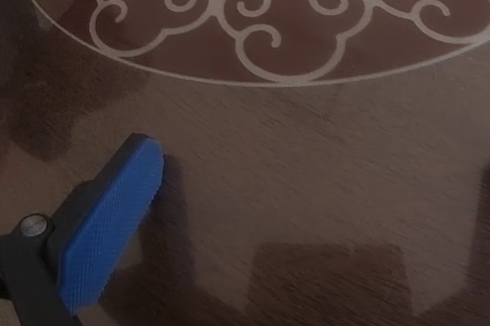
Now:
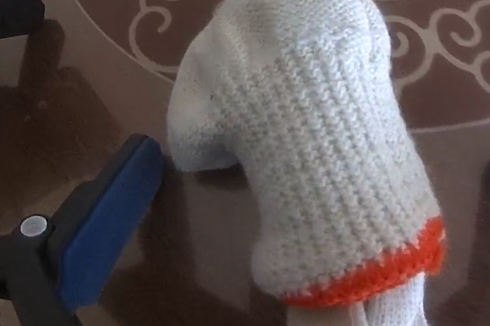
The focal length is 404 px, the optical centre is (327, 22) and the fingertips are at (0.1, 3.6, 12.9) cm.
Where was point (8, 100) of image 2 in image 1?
out of view
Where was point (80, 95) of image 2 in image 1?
[51, 92]
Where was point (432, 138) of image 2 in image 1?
[380, 84]
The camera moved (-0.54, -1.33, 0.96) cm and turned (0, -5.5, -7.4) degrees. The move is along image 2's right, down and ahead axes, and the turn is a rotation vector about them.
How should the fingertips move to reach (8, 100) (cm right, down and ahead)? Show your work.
Same point in image 1: out of view, so can't triangulate
Depth ~ 12.1 cm
Right of the camera ~ -12.7 cm
Down from the camera ~ 3.1 cm
Offset = (right, down, depth) - fingertips = (-12.7, 3.1, 12.1) - (0.1, 3.6, 12.9) = (-12.8, -0.5, -0.8) cm
Between the fingers? no
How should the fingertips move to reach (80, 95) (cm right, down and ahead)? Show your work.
Same point in image 1: (51, 92)
Lens distortion: too large to triangulate
Depth ~ 12.4 cm
Right of the camera ~ -8.9 cm
Down from the camera ~ 2.6 cm
Offset = (right, down, depth) - fingertips = (-8.9, 2.6, 12.4) - (0.1, 3.6, 12.9) = (-9.0, -1.0, -0.5) cm
Between the fingers? no
